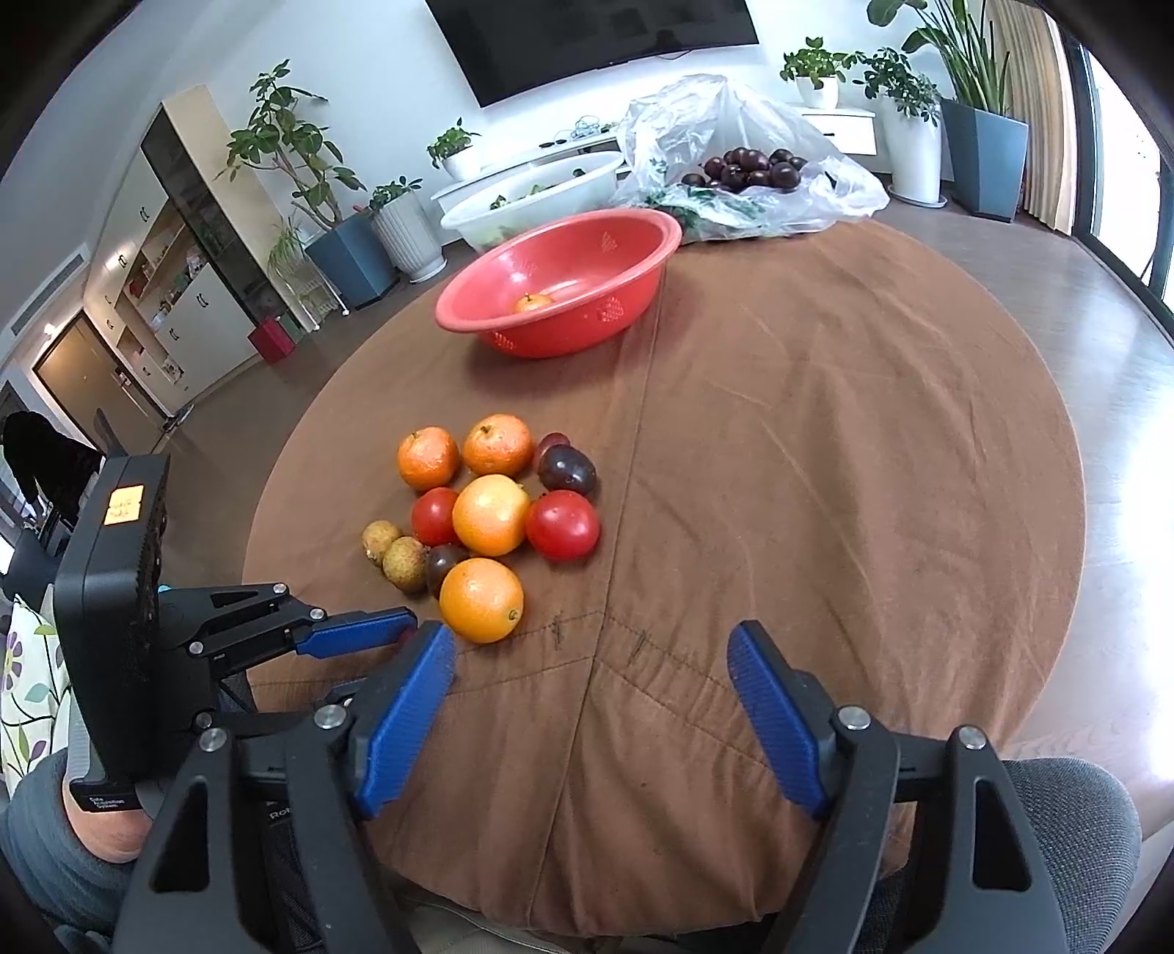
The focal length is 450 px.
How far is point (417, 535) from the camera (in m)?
0.22
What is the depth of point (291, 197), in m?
1.85
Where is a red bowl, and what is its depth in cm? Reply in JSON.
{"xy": [601, 263], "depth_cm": 36.5}
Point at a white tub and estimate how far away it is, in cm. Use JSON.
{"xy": [483, 227], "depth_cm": 39.9}
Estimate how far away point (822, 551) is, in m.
0.17
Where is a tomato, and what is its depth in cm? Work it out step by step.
Pixel: (560, 521)
Edge pixels: (525, 525), (599, 525)
Apparent span = 599 - 525 = 74 px
True span: about 3.3 cm
Distance = focal length * true span / apparent span = 450 * 3.3 / 74 = 20.1 cm
